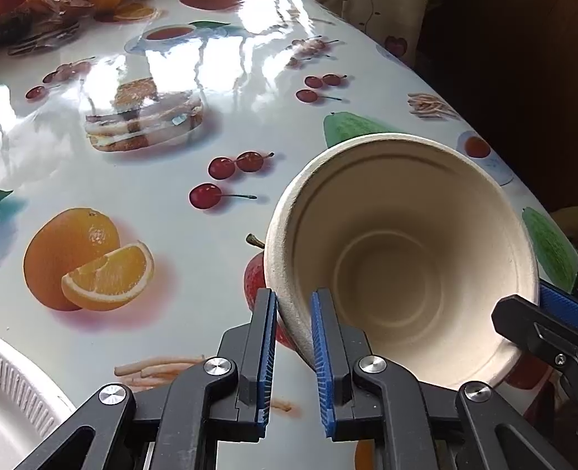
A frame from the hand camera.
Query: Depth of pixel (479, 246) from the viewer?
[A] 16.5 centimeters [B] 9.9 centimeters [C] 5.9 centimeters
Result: A
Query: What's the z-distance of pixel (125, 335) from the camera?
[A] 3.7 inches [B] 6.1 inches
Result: B
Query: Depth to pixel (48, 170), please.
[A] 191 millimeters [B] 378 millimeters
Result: A
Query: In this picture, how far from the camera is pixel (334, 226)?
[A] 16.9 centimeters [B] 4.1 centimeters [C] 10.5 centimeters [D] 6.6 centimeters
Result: A
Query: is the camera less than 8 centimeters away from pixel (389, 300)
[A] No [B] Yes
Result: A
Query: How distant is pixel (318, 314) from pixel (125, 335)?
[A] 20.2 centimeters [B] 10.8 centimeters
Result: B
